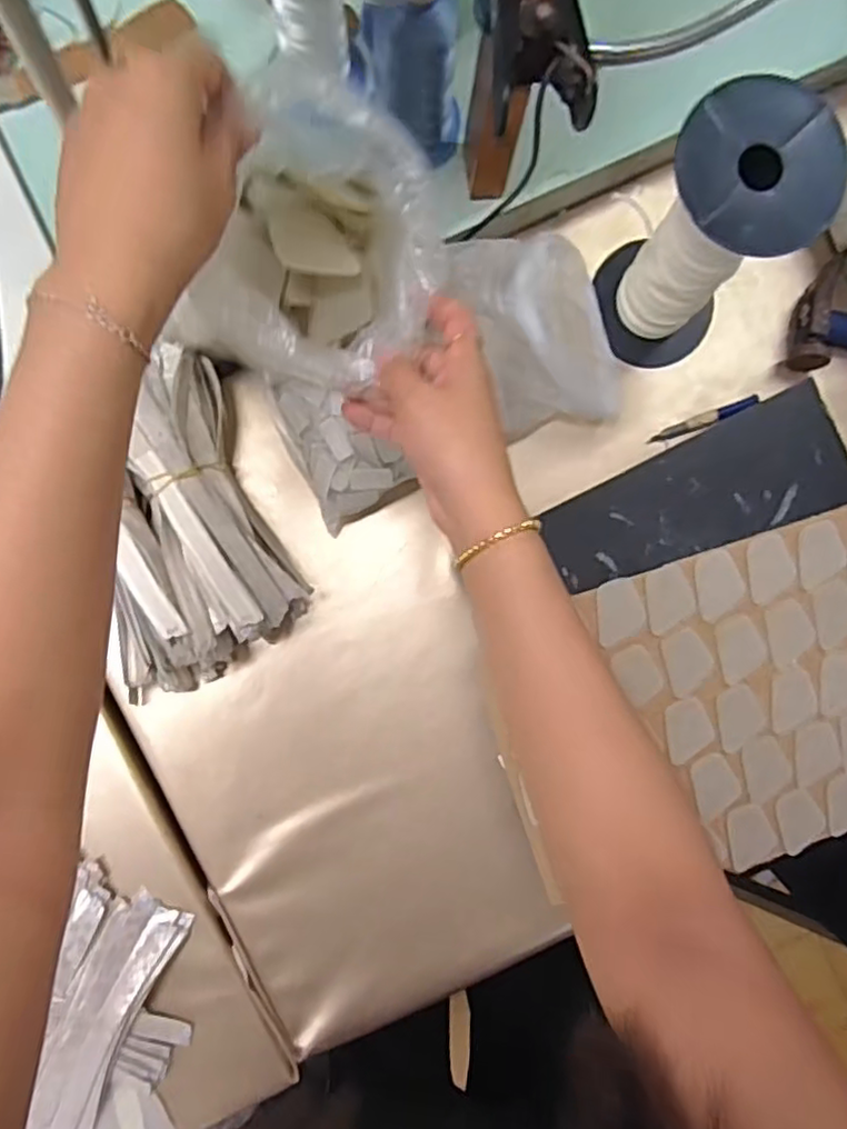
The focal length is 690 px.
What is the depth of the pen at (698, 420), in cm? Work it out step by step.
Edge pixels: (650, 443), (760, 399)
Actual size across the line of sight ≈ 9.5 cm
Apparent size = √((760 − 650)² + (443 − 399)²) = 118 px
Distance from the camera = focal length × actual size ÷ apparent size = 690 × 9.5 ÷ 118 = 55.6 cm
